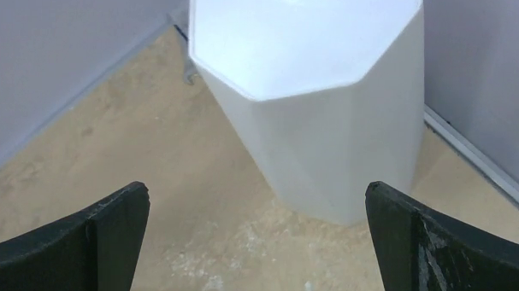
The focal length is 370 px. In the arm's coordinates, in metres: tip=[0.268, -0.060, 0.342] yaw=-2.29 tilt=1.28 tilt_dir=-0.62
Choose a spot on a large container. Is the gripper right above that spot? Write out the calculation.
Large container: pixel (319, 111)
Spot straight below the gripper: (342, 259)
Offset right in the image ≈ 0.017 m (measured parallel to the ground, though from here the point appears left of the landing spot)
Offset up in the image ≈ 0.070 m
Image right, in the arm's axes = (cos(yaw), sin(yaw)) = (cos(-2.29), sin(-2.29)) = (-0.659, -0.752)
Image up, in the arm's axes = (-sin(yaw), cos(yaw)) = (0.752, -0.659)
Move = offset right · image right + offset up · image up = 0.017 · (-0.659, -0.752) + 0.070 · (0.752, -0.659) = (0.041, -0.059) m
Target = tip + move = (0.268, -0.060) + (0.041, -0.059) = (0.309, -0.119) m
Distance to move = √(0.041² + (-0.059)²) = 0.072 m
Lined up (within 0.02 m)? 0.072 ≥ 0.02, so no
